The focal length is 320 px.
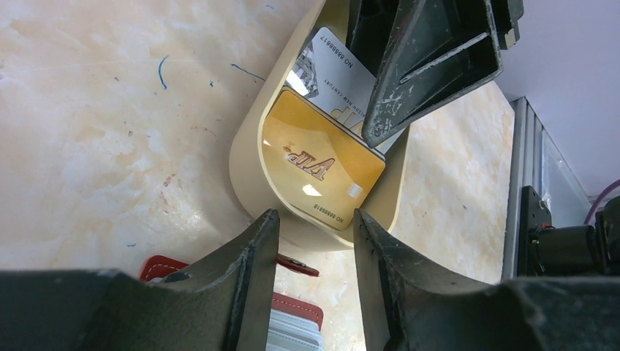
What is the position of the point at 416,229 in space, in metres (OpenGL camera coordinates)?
(0.088, -0.047, -0.274)

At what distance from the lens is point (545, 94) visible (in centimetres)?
56.3

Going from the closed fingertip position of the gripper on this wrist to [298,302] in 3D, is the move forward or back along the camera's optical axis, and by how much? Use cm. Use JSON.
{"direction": "forward", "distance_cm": 3.2}

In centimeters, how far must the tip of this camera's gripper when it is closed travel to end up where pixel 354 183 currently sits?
7.0

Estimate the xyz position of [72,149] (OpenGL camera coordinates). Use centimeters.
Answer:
(-10.6, 1.1, -13.7)

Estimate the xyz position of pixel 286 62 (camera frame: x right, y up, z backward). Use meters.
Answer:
(-0.016, 0.063, -0.176)

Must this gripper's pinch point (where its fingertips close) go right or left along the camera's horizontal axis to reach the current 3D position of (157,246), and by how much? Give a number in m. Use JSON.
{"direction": "left", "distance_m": 0.074}

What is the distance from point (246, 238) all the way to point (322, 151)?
0.108m

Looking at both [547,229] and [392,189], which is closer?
[392,189]

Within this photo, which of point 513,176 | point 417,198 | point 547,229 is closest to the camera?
point 417,198

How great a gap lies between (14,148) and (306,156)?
13.6 centimetres

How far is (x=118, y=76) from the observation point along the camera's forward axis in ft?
0.514

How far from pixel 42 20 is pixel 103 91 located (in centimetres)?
3.9

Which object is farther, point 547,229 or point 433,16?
point 547,229

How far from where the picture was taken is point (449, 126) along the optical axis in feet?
1.193

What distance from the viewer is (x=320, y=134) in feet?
0.660

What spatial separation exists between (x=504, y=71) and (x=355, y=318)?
55.0cm

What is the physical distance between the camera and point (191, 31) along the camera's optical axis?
7.45 inches

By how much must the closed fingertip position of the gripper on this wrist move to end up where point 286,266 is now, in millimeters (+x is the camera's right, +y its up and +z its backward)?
(-17, -34, -36)

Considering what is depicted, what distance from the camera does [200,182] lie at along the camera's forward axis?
0.552 ft

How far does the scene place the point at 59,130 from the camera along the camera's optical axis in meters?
0.136

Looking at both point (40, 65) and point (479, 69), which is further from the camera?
point (479, 69)

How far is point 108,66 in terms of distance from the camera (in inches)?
6.11

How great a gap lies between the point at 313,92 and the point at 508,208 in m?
0.354

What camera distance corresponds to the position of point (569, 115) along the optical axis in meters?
0.570

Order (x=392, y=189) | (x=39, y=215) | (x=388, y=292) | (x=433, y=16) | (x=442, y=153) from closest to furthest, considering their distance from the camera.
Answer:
(x=388, y=292)
(x=39, y=215)
(x=433, y=16)
(x=392, y=189)
(x=442, y=153)

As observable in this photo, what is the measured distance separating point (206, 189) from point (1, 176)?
80 mm
